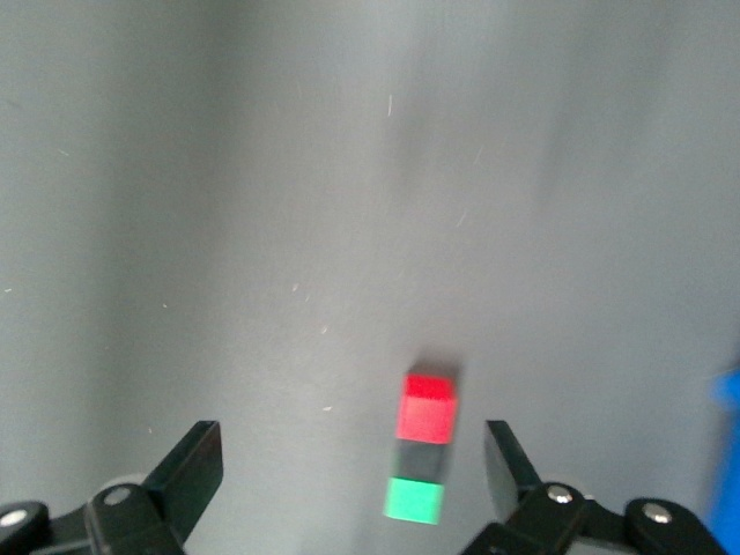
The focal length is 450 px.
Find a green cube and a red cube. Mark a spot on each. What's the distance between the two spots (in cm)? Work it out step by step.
Green cube: at (412, 500), depth ≈ 35.3 cm
Red cube: at (428, 399), depth ≈ 32.6 cm
Gap across the image ≈ 8.8 cm
Depth gap = 35.3 − 32.6 = 2.7 cm
Distance = √(gap across the image² + depth gap²) = √(8.8² + 2.7²) = 9.2 cm
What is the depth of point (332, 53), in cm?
30.7
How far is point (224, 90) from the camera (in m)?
0.316
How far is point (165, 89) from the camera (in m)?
0.318
